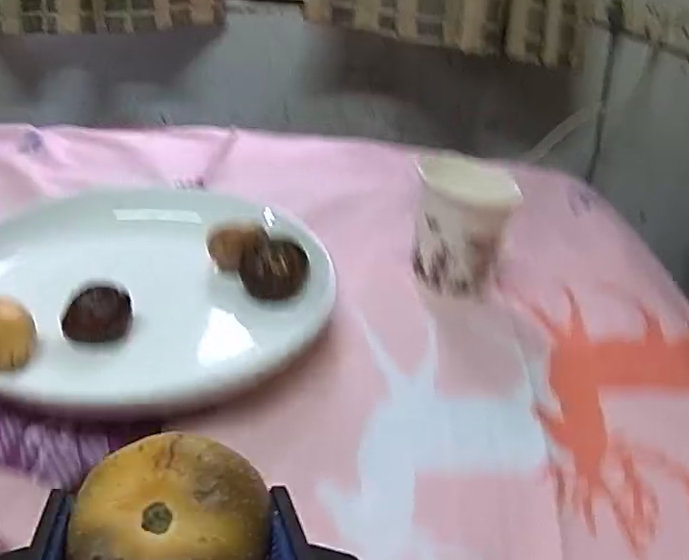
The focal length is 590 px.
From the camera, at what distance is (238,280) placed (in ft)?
1.30

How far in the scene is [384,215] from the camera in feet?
1.65

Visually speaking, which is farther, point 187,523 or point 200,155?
point 200,155

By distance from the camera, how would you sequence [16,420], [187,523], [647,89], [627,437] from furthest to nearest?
[647,89], [627,437], [16,420], [187,523]

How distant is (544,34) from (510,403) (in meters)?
0.77

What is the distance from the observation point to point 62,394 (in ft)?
0.79

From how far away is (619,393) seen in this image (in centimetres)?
33.2

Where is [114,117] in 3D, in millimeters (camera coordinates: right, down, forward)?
(-436, -333, 1084)

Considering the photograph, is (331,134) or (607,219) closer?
(607,219)

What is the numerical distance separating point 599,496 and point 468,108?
3.017 feet

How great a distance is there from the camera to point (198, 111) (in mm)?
1085

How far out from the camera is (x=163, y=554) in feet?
0.29

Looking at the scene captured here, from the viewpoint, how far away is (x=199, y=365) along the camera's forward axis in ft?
1.04

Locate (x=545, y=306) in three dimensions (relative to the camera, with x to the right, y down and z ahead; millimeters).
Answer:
(147, 15, 412)

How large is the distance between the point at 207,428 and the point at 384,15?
814 millimetres

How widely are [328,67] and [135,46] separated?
1.195 feet

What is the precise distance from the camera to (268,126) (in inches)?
43.48

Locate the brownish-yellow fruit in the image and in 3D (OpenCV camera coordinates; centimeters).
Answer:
(169, 535), at (-2.8, 4.3, 9.0)
